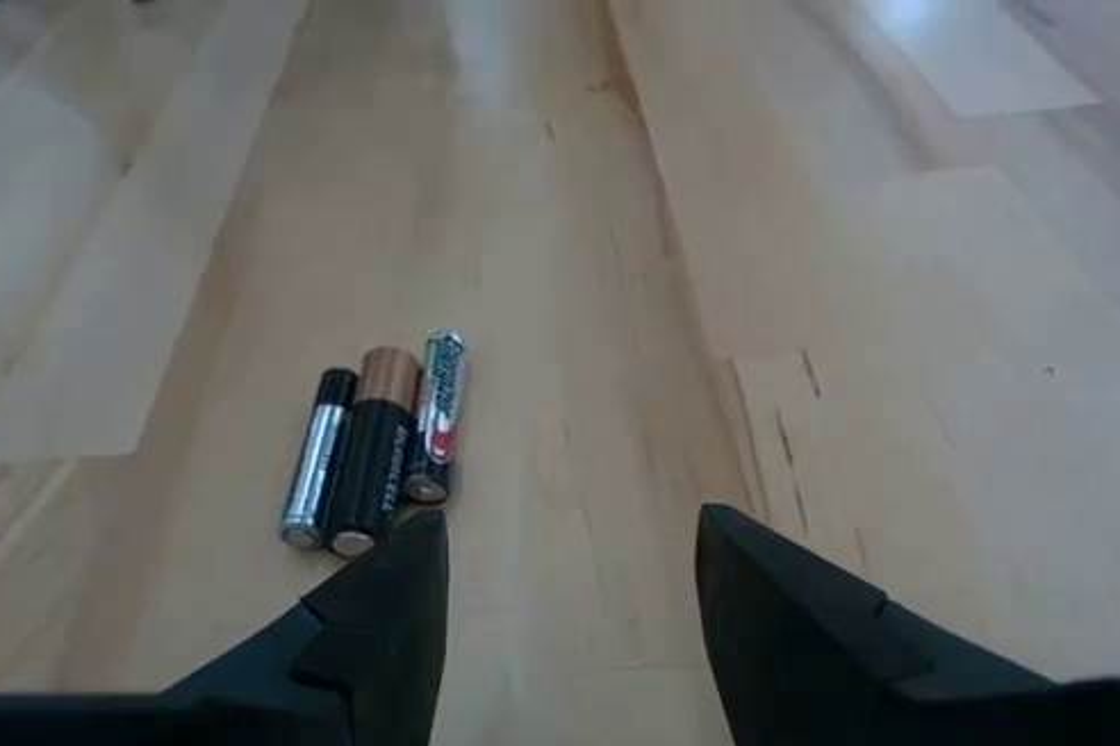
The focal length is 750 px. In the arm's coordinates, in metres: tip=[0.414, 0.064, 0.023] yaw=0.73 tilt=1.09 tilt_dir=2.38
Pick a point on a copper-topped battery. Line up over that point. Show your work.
Copper-topped battery: at (388, 365)
Where the gripper would land: (574, 636)
Gap right in the picture ≈ -0.036 m
Gap up in the picture ≈ 0.060 m
Picture right, in the arm's axes = (cos(yaw), sin(yaw)) = (cos(0.73), sin(0.73)) = (0.745, 0.667)
Picture up, in the arm's axes = (-sin(yaw), cos(yaw)) = (-0.667, 0.745)
Move = gap right × picture right + gap up × picture up = -0.036 × (0.745, 0.667) + 0.060 × (-0.667, 0.745) = (-0.067, 0.021) m
Goal = tip + move = (0.414, 0.064) + (-0.067, 0.021) = (0.347, 0.085) m
Length of the move = √((-0.067)² + 0.021²) = 0.070 m
Lined up to begin with (within 0.02 m)? 0.070 ≥ 0.02, so no
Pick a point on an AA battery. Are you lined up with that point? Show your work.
AA battery: at (379, 430)
Where the gripper would land: (574, 636)
Gap right in the picture ≈ -0.036 m
Gap up in the picture ≈ 0.042 m
Picture right, in the arm's axes = (cos(yaw), sin(yaw)) = (cos(0.73), sin(0.73)) = (0.745, 0.667)
Picture up, in the arm's axes = (-sin(yaw), cos(yaw)) = (-0.667, 0.745)
Move = gap right × picture right + gap up × picture up = -0.036 × (0.745, 0.667) + 0.042 × (-0.667, 0.745) = (-0.055, 0.007) m
Goal = tip + move = (0.414, 0.064) + (-0.055, 0.007) = (0.359, 0.071) m
Length of the move = √((-0.055)² + 0.007²) = 0.055 m
Lined up (within 0.02 m)? 0.055 ≥ 0.02, so no
